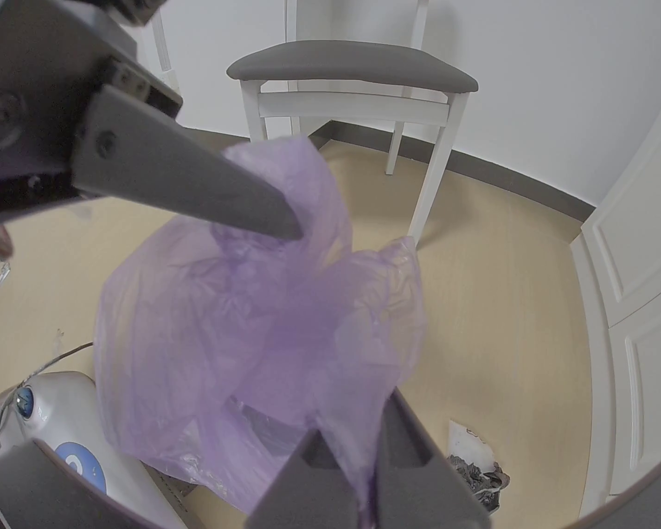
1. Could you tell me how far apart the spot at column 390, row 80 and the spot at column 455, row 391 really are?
56.2 centimeters
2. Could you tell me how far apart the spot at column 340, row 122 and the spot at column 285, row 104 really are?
69.2 centimeters
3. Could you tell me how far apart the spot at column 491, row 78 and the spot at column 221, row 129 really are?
102.0 centimeters
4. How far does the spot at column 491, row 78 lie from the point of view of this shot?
53.5 centimeters
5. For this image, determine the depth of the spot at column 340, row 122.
91.8 centimeters
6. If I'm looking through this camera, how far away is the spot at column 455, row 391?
41.1 centimeters
